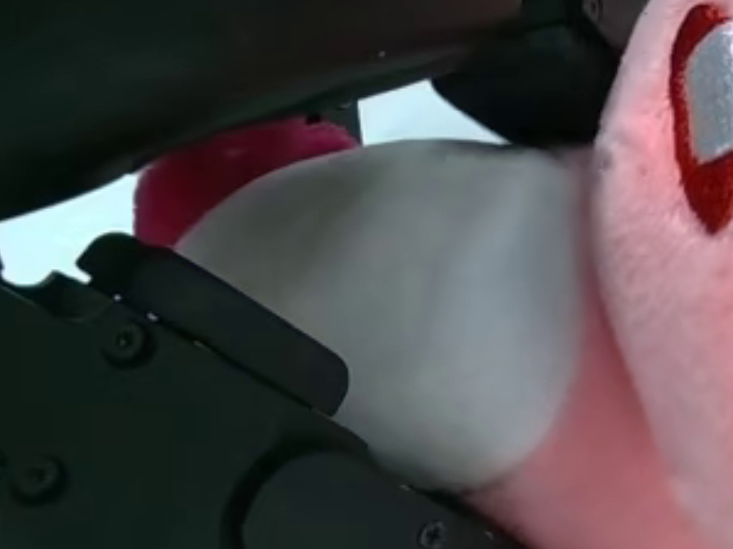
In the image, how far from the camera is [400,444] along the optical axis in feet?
0.351

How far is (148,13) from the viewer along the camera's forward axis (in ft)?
0.229

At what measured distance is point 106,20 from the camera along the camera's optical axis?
69 millimetres

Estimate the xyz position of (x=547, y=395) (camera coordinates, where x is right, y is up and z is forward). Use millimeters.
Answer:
(19, -13, 100)

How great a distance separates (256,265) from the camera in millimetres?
123

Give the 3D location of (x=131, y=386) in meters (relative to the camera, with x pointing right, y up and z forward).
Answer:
(-0.019, -0.009, 0.086)

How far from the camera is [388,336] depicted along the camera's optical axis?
4.25 inches

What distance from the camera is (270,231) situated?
124mm

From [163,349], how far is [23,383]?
11mm

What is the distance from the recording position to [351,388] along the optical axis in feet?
0.355

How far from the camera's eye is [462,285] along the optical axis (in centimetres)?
10.6

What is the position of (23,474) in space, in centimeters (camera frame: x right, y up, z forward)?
(-2.7, -1.6, 8.4)

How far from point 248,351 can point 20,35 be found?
3.9cm

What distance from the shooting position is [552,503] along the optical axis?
103 millimetres
